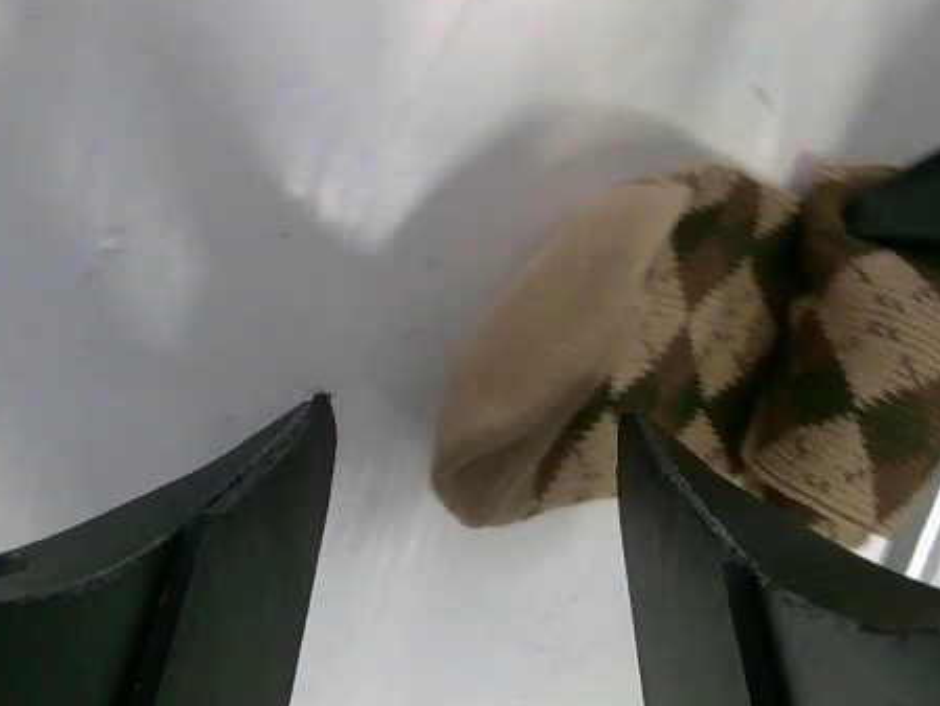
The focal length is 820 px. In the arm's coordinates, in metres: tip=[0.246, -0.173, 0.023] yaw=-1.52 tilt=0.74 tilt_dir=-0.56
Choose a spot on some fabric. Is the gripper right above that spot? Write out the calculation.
Fabric: at (815, 359)
Where the gripper would land: (470, 420)
Gap right in the image ≈ 0.073 m
Gap up in the image ≈ 0.005 m
Image right, in the arm's axes = (cos(yaw), sin(yaw)) = (cos(-1.52), sin(-1.52)) = (0.051, -0.999)
Image up, in the arm's axes = (-sin(yaw), cos(yaw)) = (0.999, 0.051)
Move = gap right × image right + gap up × image up = 0.073 × (0.051, -0.999) + 0.005 × (0.999, 0.051) = (0.009, -0.073) m
New position = tip + move = (0.246, -0.173) + (0.009, -0.073) = (0.255, -0.246) m
Length of the move = √(0.009² + (-0.073)²) = 0.074 m
Lined up (within 0.02 m)? 0.074 ≥ 0.02, so no
